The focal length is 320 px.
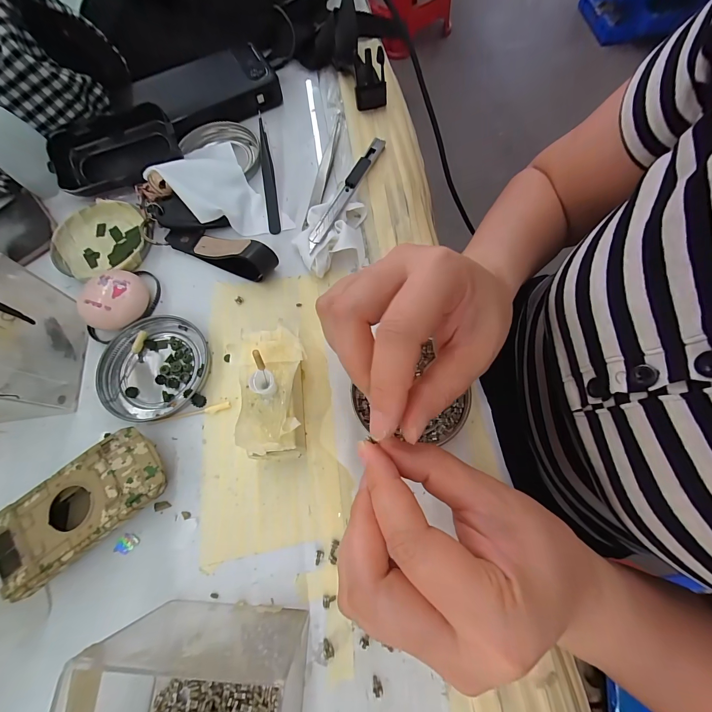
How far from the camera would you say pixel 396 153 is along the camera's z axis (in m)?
0.30

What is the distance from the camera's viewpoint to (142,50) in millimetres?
378

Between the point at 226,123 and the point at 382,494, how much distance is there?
14.39 inches

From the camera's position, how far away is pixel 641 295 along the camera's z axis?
17.5 centimetres

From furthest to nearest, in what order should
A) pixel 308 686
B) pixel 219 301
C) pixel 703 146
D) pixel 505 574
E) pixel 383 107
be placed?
1. pixel 383 107
2. pixel 219 301
3. pixel 308 686
4. pixel 703 146
5. pixel 505 574

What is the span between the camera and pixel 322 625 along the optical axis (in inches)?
7.35

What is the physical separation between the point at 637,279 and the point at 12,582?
382 millimetres

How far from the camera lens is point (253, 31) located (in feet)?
1.17

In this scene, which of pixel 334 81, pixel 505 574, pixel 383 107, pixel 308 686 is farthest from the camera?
pixel 334 81

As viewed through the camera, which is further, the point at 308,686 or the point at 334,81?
the point at 334,81

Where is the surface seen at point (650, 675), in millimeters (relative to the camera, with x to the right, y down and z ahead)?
(161, 174, 175)

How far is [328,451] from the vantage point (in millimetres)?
218

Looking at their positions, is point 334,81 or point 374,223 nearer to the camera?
point 374,223

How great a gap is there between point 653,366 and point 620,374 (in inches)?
0.57

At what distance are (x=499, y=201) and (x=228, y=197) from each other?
244 millimetres

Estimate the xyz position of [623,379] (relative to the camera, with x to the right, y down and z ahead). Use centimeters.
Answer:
(15.0, 1.3, 18.0)

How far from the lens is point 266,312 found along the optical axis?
0.25 metres

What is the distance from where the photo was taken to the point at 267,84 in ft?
1.03

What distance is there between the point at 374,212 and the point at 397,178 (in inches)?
1.59

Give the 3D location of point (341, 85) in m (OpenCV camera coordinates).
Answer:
(-0.016, -0.282, 0.334)

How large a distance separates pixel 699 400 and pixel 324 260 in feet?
0.77

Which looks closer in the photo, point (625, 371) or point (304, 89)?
point (625, 371)

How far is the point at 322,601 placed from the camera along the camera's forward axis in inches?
7.42
